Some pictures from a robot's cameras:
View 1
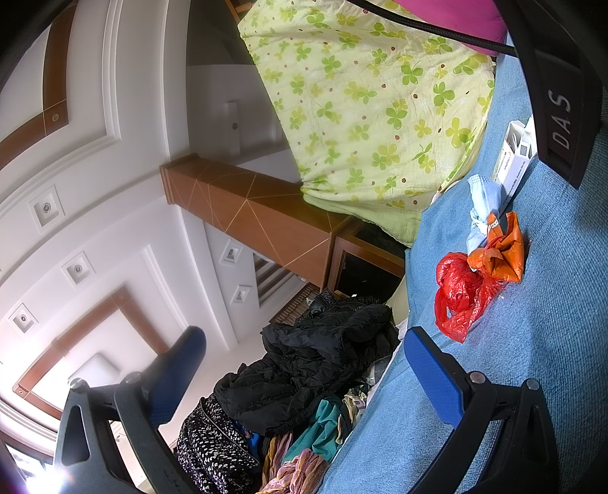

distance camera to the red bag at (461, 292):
179 mm
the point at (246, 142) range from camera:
2847 mm
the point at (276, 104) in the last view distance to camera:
1127 mm
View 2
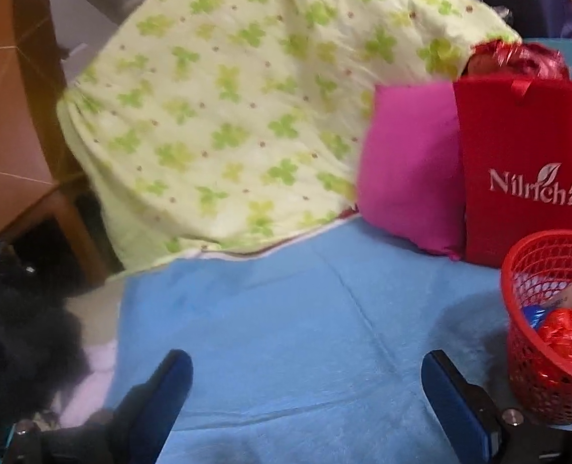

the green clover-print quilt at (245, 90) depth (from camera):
997 mm
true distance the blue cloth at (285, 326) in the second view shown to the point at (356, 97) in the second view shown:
685 mm
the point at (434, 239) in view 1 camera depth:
502 mm
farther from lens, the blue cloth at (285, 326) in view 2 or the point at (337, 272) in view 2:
the point at (337, 272) in view 2
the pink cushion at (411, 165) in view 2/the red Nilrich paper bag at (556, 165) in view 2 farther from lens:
the pink cushion
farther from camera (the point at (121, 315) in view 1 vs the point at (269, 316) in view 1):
the point at (269, 316) in view 1
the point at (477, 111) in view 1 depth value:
432 mm
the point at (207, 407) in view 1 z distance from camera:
650 mm
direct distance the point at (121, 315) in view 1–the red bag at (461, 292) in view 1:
3137 mm
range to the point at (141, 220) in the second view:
1055 mm
